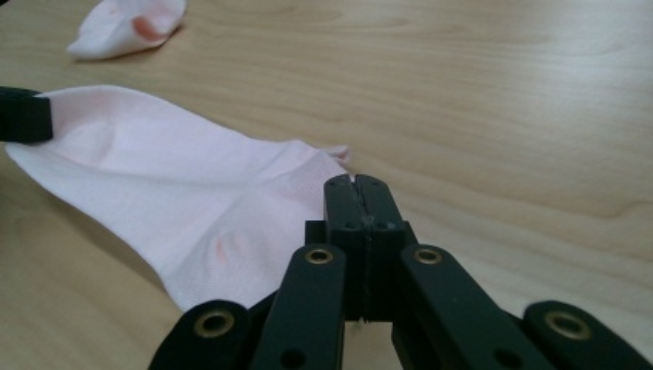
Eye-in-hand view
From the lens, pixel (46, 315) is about 6.1 inches away.
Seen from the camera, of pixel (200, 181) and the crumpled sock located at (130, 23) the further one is the crumpled sock located at (130, 23).
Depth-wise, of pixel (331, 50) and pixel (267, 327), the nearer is pixel (267, 327).
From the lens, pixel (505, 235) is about 5.3 inches away.
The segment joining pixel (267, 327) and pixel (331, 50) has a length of 7.9 inches.
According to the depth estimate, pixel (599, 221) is 5.1 inches from the camera.
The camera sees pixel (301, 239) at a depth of 4.9 inches.
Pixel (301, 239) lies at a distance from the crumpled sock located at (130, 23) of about 9.1 inches.
